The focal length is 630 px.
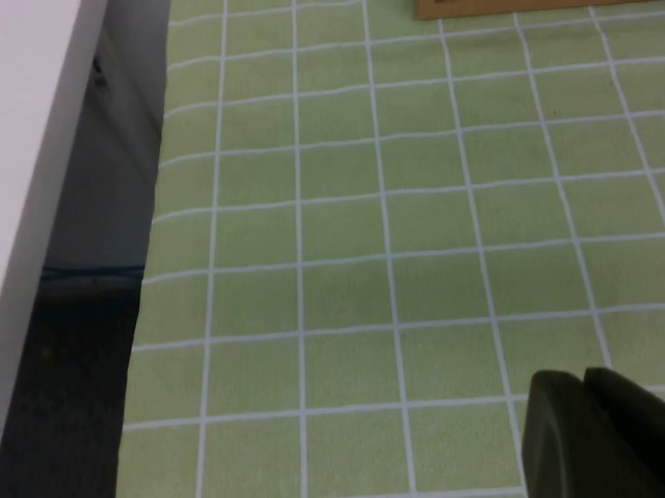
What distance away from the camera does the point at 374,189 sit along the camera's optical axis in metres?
0.39

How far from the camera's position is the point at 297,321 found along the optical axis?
0.35m

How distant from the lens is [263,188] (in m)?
0.40

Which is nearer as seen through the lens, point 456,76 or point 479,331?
point 479,331

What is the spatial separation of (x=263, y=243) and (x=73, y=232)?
2.683ft

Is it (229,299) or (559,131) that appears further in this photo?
(559,131)

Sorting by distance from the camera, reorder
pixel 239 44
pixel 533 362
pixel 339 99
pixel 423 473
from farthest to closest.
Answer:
pixel 239 44, pixel 339 99, pixel 533 362, pixel 423 473

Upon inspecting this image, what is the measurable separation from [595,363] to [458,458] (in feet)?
0.28

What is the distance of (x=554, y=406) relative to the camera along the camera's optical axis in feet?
0.32

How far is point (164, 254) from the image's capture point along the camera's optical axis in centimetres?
37.7

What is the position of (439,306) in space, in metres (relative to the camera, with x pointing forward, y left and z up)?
(0.344, -0.060, -0.027)

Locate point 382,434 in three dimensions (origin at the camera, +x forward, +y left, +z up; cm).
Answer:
(31.3, -2.7, -8.8)

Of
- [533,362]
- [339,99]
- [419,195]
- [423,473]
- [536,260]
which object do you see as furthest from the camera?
[339,99]

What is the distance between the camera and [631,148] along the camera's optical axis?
38.4 centimetres

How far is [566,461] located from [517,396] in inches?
9.72

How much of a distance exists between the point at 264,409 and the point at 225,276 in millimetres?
83

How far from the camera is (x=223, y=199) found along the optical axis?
0.39m

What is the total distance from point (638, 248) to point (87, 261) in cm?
104.0

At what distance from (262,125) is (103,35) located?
353 mm

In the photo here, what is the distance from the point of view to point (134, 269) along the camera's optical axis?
1216 millimetres

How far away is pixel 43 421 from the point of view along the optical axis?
123.6cm

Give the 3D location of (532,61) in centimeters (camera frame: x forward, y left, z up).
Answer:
(42.7, -13.7, 13.3)

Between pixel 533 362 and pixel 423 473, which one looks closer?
pixel 423 473
